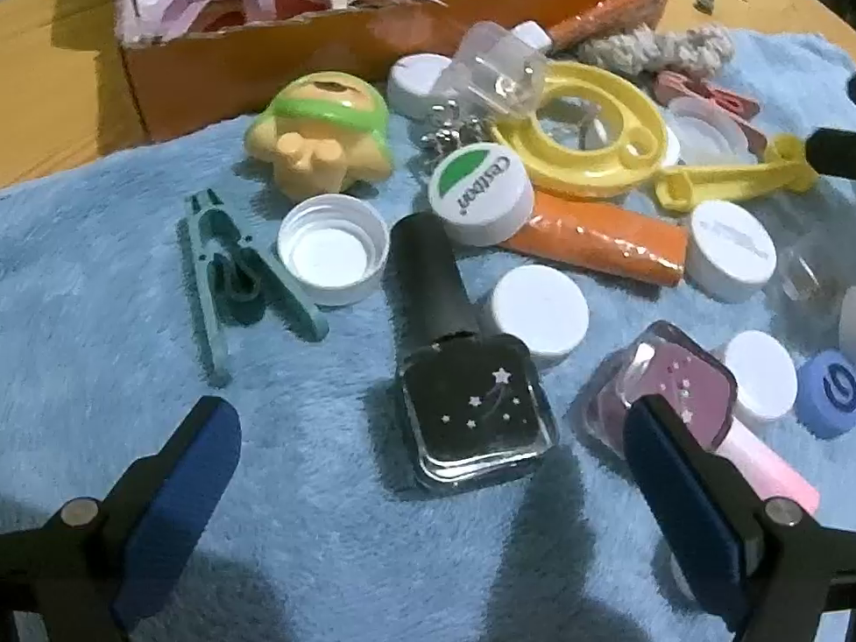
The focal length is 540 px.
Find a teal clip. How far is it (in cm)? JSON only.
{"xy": [230, 277], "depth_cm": 14.1}
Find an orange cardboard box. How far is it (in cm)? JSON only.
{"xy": [290, 59], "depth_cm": 17.5}
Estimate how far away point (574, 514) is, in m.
0.124
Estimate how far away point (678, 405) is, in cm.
12.6
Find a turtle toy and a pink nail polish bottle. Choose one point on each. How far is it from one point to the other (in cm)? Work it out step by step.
Turtle toy: pixel (325, 137), depth ≈ 15.3 cm
Pink nail polish bottle: pixel (668, 374), depth ≈ 13.3 cm
Offset in the image plane ≈ 11.6 cm
Depth offset = 15.3 - 13.3 = 2.0 cm
Total distance = √(offset in the image plane² + depth offset²) = √(11.6² + 2.0²) = 11.8 cm
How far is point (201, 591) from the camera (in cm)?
10.1
